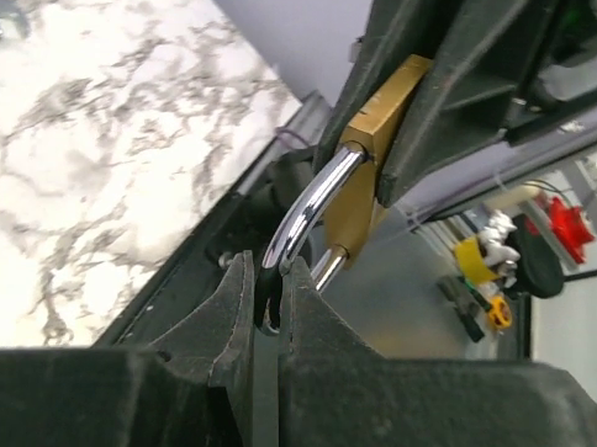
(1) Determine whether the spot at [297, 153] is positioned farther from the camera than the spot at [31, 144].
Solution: Yep
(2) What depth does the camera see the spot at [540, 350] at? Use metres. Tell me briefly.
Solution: Roughly 2.716 m from the viewpoint.
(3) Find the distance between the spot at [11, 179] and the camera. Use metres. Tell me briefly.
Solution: Roughly 0.455 m from the viewpoint.
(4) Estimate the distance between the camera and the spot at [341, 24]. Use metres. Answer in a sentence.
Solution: It's 0.742 m away.
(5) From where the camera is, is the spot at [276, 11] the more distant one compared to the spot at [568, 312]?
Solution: Nope
